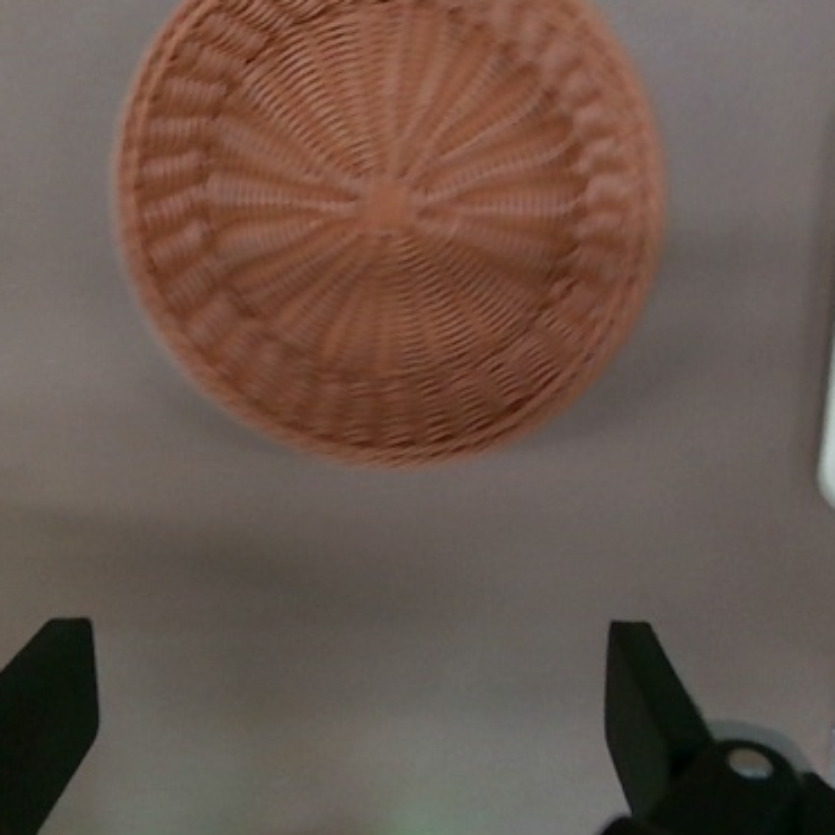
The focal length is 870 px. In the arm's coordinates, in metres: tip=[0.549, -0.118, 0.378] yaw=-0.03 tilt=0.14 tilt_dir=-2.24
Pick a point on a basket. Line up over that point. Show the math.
Basket: at (388, 153)
Where the gripper would land: (448, 276)
Error right in the image: about -0.034 m
Error up in the image: about 0.071 m
Image right, in the arm's axes = (cos(yaw), sin(yaw)) = (cos(-0.03), sin(-0.03)) = (1.000, -0.030)
Image up, in the arm's axes = (-sin(yaw), cos(yaw)) = (0.030, 1.000)
Move = error right * image right + error up * image up = -0.034 * (1.000, -0.030) + 0.071 * (0.030, 1.000) = (-0.032, 0.072) m
Goal = tip + move = (0.549, -0.118) + (-0.032, 0.072) = (0.517, -0.046) m
Length of the move = sqrt((-0.032)^2 + 0.072^2) = 0.079 m
Already lined up (within 0.02 m)? 0.079 >= 0.02, so no
